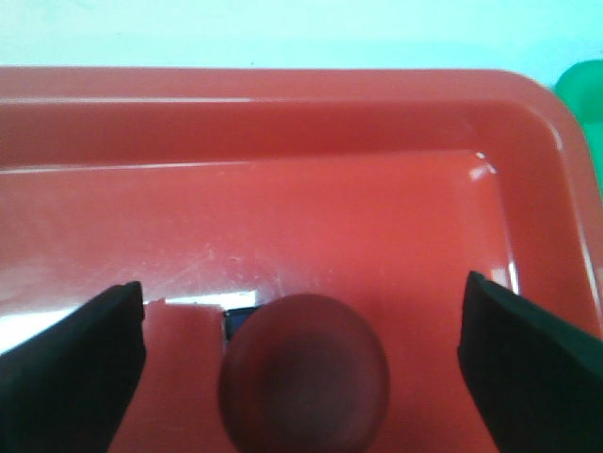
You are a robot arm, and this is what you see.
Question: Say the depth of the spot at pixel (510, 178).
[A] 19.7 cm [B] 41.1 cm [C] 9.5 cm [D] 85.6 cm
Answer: A

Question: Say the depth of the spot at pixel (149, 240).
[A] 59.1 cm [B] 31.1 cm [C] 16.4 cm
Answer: C

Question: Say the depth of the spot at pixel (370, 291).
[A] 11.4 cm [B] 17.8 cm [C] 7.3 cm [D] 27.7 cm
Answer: B

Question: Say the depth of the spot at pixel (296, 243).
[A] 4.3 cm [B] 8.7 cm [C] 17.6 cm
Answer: C

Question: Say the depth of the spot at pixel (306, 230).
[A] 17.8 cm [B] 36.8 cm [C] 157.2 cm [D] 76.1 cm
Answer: A

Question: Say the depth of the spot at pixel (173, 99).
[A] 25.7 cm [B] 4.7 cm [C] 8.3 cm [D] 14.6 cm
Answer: D

